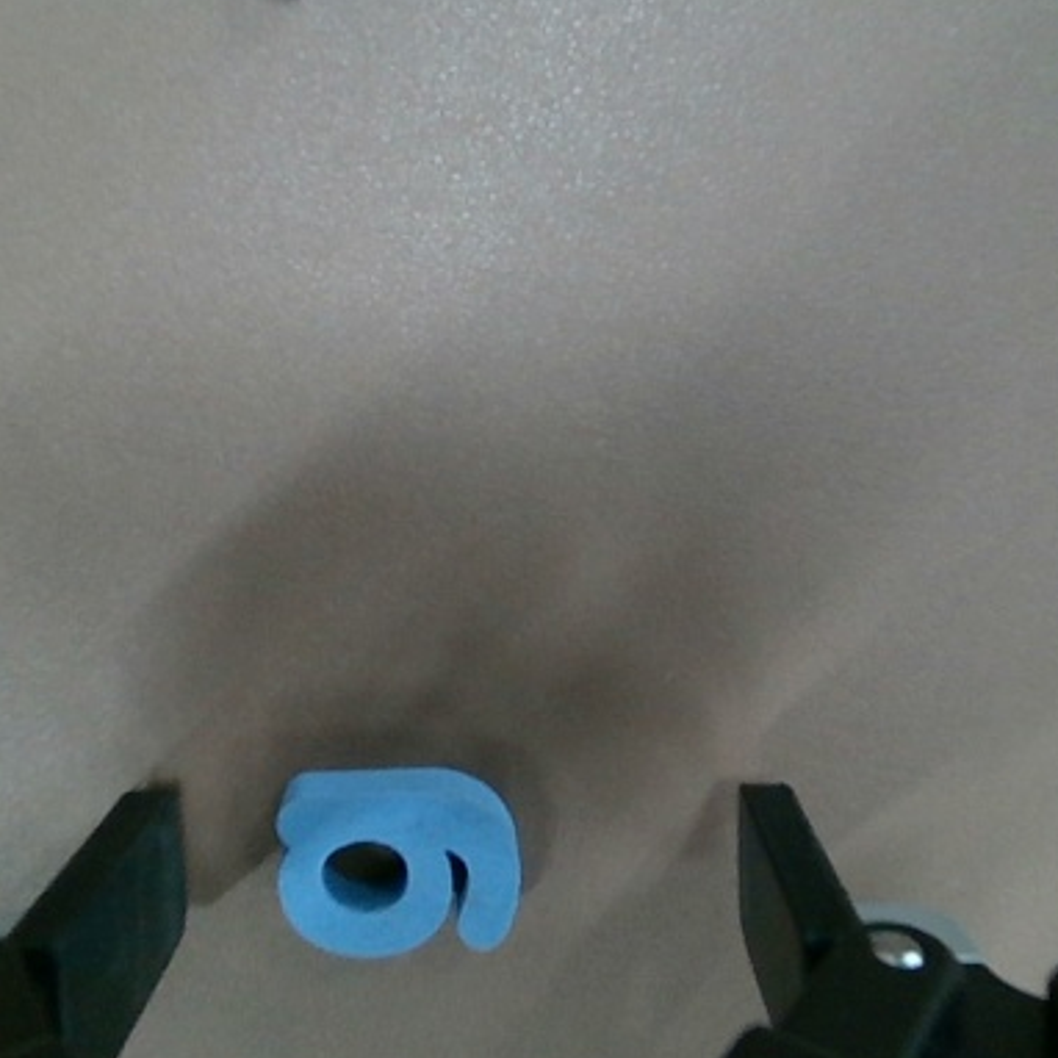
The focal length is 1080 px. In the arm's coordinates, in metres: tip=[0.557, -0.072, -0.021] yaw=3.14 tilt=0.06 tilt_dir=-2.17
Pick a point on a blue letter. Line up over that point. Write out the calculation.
Blue letter: pixel (400, 862)
Going straight down, the gripper lands at: (458, 821)
Gap right in the image ≈ -0.008 m
Gap up in the image ≈ 0.000 m
Image right, in the arm's axes = (cos(yaw), sin(yaw)) = (cos(3.14), sin(3.14)) = (-1.000, 0.002)
Image up, in the arm's axes = (-sin(yaw), cos(yaw)) = (-0.002, -1.000)
Move = gap right · image right + gap up · image up = -0.008 · (-1.000, 0.002) + 0.000 · (-0.002, -1.000) = (0.008, 0.000) m
Target = tip + move = (0.557, -0.072) + (0.008, 0.000) = (0.565, -0.072) m
Distance to move = √(0.008² + 0.000²) = 0.008 m
Lined up to begin with (within 0.02 m)? 0.008 < 0.02, so yes
